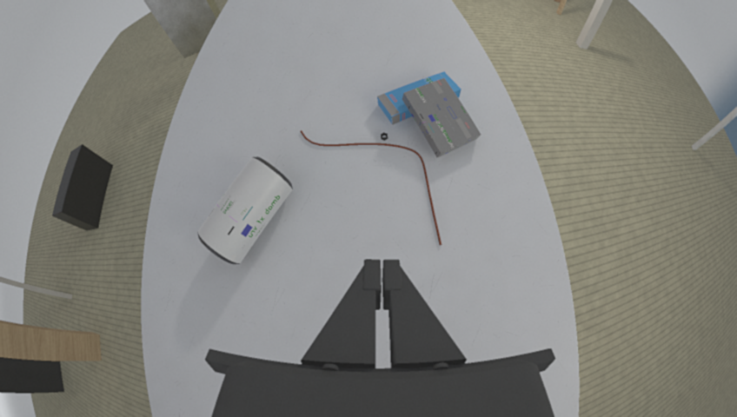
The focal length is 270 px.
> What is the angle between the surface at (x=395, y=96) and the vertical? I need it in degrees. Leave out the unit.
90
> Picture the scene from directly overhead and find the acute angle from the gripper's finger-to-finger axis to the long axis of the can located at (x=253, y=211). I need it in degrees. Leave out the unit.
57
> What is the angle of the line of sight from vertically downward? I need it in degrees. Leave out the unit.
21
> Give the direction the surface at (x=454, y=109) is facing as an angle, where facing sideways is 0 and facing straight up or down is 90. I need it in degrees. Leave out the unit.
76
